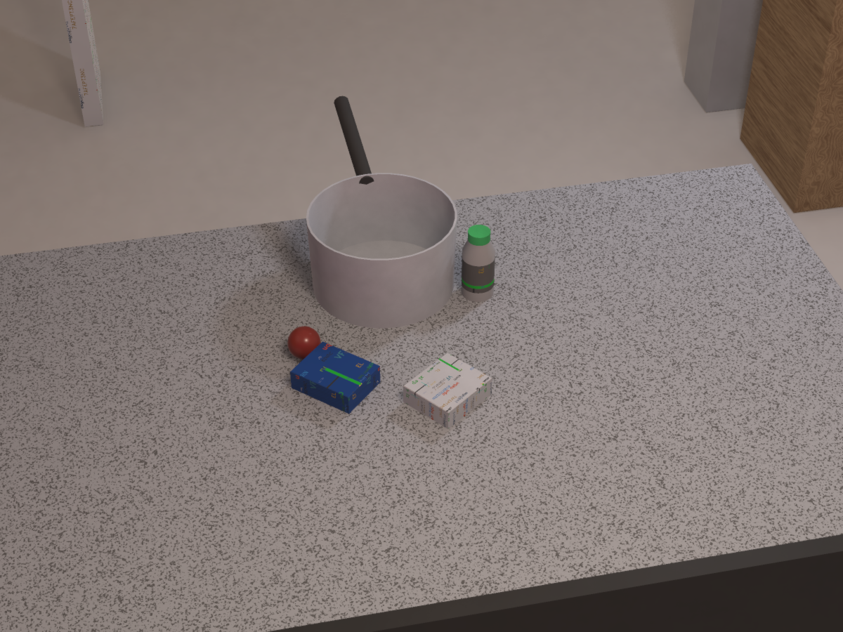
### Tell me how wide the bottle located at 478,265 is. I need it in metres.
0.04 m

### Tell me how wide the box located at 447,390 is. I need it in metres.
0.09 m

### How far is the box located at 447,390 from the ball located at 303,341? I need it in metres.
0.20 m

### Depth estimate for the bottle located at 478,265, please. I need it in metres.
1.84 m

